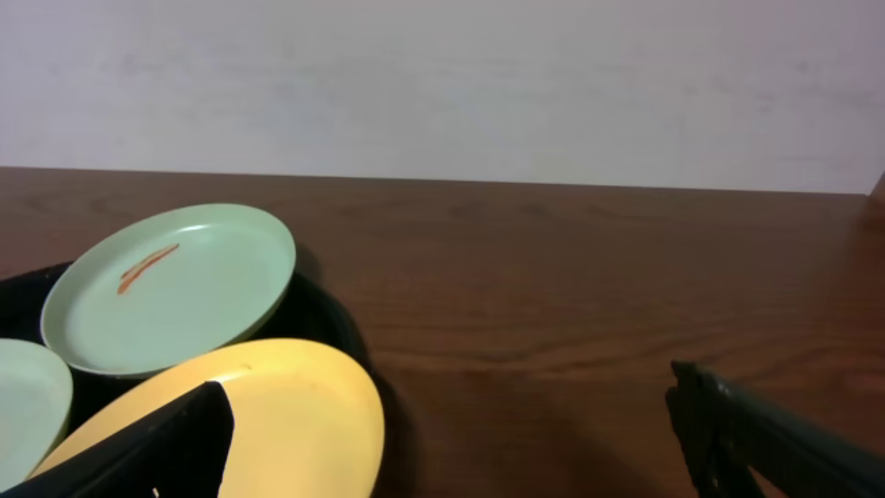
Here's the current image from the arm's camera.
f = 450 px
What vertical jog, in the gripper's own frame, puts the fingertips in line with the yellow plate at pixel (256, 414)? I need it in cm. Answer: down by 12.6
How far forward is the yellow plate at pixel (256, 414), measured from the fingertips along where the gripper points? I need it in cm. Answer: 12.4
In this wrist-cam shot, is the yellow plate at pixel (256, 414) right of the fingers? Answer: No.
